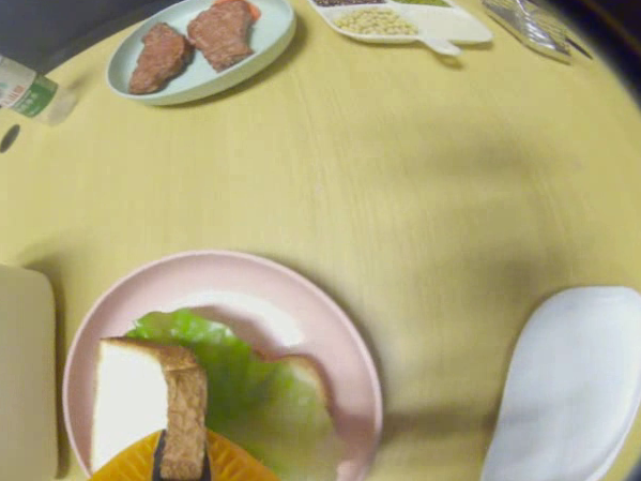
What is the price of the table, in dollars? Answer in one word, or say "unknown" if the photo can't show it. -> Unknown
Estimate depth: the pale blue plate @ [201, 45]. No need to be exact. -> Approximately 0.28 meters.
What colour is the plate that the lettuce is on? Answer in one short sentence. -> The plate under the lettuce is pink.
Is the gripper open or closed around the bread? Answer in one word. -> Closed
